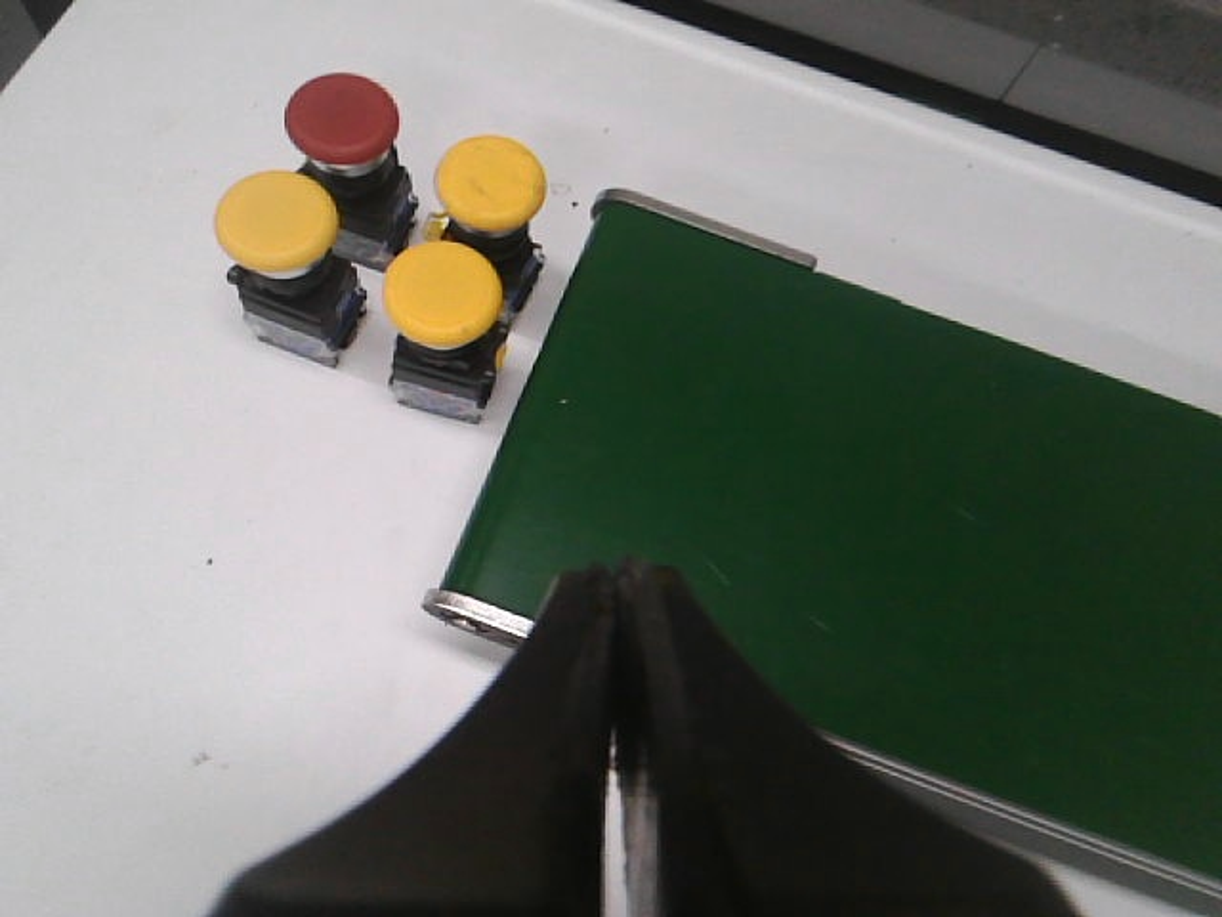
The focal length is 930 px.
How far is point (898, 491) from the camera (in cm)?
30.2
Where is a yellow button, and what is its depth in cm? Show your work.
Position in the image: (277, 218)
Endpoints: (214, 221), (338, 221)
Size in pixels = 338 - 214 = 124 px
Physical size ≈ 3.8 cm
Depth = focal length · physical size / size in pixels = 930 · 3.8 / 124 = 28.5 cm
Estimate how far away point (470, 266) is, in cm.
30.3
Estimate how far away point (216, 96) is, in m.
0.407
